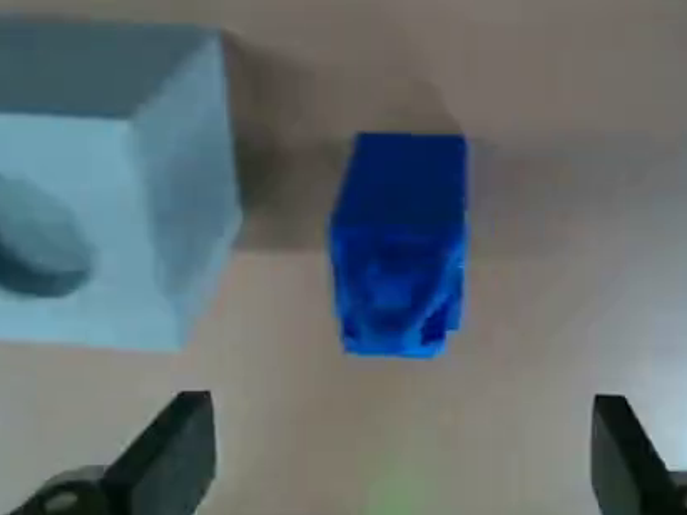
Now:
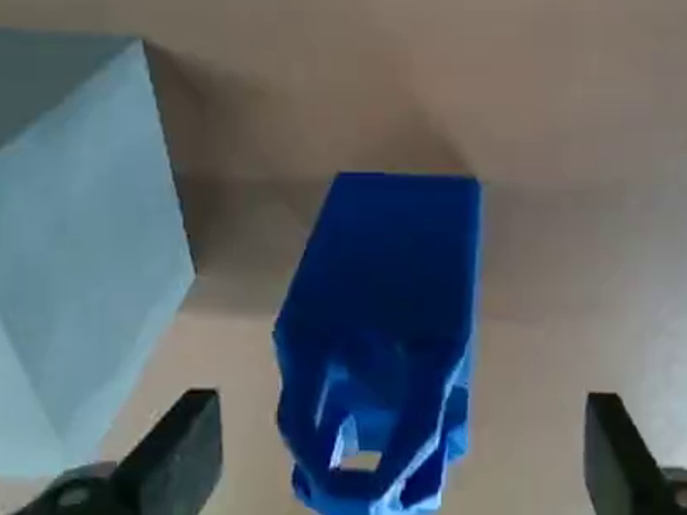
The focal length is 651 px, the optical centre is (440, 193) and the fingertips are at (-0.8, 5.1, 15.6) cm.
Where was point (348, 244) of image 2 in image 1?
[377, 177]
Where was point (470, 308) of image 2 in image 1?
[462, 224]
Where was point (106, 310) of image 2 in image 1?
[195, 230]
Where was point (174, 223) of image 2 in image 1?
[229, 178]
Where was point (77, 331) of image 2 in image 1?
[181, 240]
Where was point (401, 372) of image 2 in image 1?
[413, 263]
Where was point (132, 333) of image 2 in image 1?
[209, 252]
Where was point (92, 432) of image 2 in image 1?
[187, 319]
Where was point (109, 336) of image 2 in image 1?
[196, 250]
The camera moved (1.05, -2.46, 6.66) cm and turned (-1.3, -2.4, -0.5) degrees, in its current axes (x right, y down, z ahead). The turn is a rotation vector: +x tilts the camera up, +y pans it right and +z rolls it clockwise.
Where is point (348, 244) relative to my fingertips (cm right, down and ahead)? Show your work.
Same point in image 1: (377, 177)
Lens distortion: small
Corrected for the turn = (377, 177) rotated by (1.3, 2.4, 0.5) degrees = (405, 162)
Shift in y = 162 − 244 = -82 px
Pixels from centre = 162 − 193 = -31 px
Depth = (focal length × move down − pixels from centre × move ahead) ÷ shift = (651 × (-2.46) − (-31) × 6.66) ÷ (-82) = (-1601.46 − (-206.46)) ÷ (-82) = -1395 ÷ (-82) = 17.0 cm
Right of the camera = (x − centre x) × depth ÷ focal length = (348 − 440) × 17.0 ÷ 651 = -2.4 cm
Down from the camera = (y − centre y) × depth ÷ focal length = (244 − 193) × 17.0 ÷ 651 = 1.3 cm
From the fingertips = (right, down, depth) − fingertips = (-2.4, 1.3, 17.0) − (-0.8, 5.1, 15.6) = (-1.6, -3.8, 1.4) cm
Is that point where the fingertips would close? no
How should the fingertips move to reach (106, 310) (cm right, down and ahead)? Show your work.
Same point in image 1: (195, 230)
Lens distortion: small
Corrected for the turn = (195, 230) rotated by (1.3, 2.4, 0.5) degrees = (226, 213)
Shift in x = 226 − 106 = 120 px
Pixels from centre = 226 − 440 = -214 px
Depth = (focal length × move right − pixels from centre × move ahead) ÷ shift = (651 × 1.05 − (-214) × 6.66) ÷ 120 = (683.55 − (-1425.24)) ÷ 120 = 2108.79 ÷ 120 = 17.6 cm
Right of the camera = (x − centre x) × depth ÷ focal length = (106 − 440) × 17.6 ÷ 651 = -9.0 cm
Down from the camera = (y − centre y) × depth ÷ focal length = (310 − 193) × 17.6 ÷ 651 = 3.2 cm
From the fingertips = (right, down, depth) − fingertips = (-9.0, 3.2, 17.6) − (-0.8, 5.1, 15.6) = (-8.2, -1.9, 2.0) cm
Is that point where the fingertips would close? no
